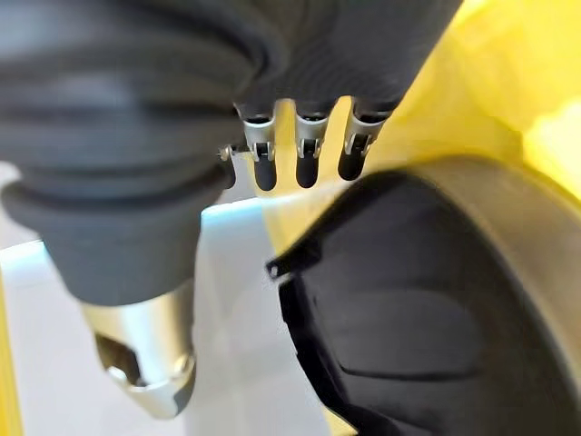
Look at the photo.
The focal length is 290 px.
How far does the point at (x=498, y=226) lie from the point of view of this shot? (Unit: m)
0.130

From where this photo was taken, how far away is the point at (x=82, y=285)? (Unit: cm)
6.8

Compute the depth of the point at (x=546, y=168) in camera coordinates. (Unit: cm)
14.9

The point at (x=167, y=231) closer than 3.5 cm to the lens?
Nope

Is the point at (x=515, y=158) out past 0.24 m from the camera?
Nope

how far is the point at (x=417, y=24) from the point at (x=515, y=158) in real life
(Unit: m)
0.141

